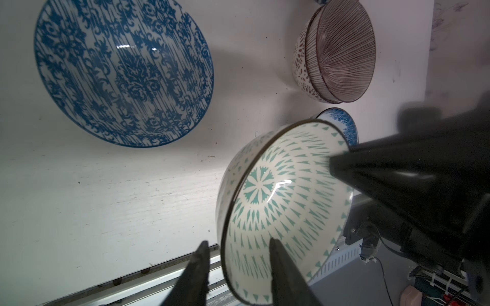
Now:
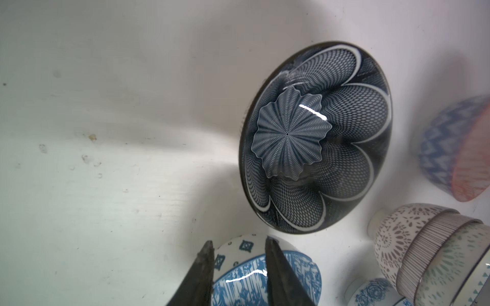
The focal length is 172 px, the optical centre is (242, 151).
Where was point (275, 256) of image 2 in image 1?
on the gripper
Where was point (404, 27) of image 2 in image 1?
out of view
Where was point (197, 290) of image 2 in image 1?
on the gripper
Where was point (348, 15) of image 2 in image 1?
out of view
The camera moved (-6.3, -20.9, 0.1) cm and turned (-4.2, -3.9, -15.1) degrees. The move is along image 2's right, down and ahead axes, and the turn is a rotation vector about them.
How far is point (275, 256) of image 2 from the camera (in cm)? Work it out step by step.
Match in image 1: it moves with the camera, so can't triangulate
Depth: about 7.9 cm
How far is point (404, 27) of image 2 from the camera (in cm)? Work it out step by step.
Match in image 1: out of view, so can't triangulate
Depth: about 17.2 cm
